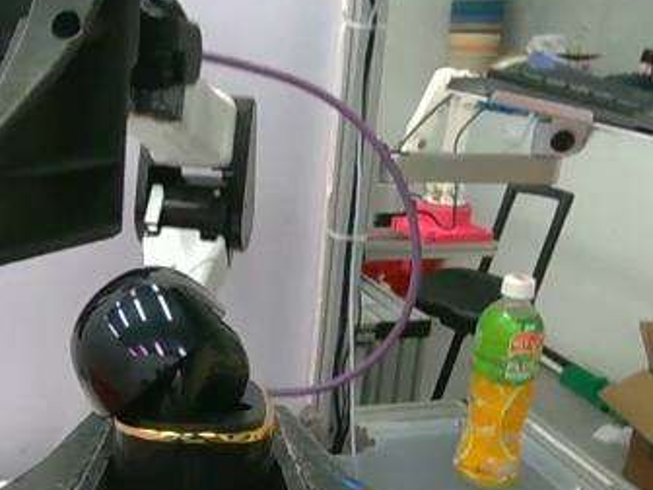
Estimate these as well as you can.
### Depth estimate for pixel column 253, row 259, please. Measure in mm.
818 mm

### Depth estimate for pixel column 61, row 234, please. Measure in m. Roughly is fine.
0.22 m

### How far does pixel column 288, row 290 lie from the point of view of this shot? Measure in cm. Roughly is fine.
84 cm

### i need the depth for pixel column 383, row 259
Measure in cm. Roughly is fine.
151 cm

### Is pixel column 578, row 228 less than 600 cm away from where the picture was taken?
yes

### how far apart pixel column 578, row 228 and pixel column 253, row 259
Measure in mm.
2344 mm

